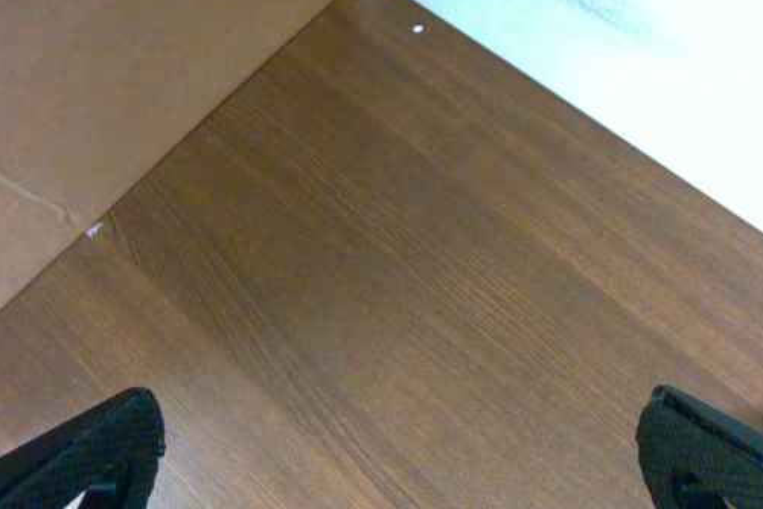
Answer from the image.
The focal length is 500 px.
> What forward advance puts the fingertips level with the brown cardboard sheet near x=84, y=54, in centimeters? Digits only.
34.4
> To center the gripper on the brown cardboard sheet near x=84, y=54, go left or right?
left
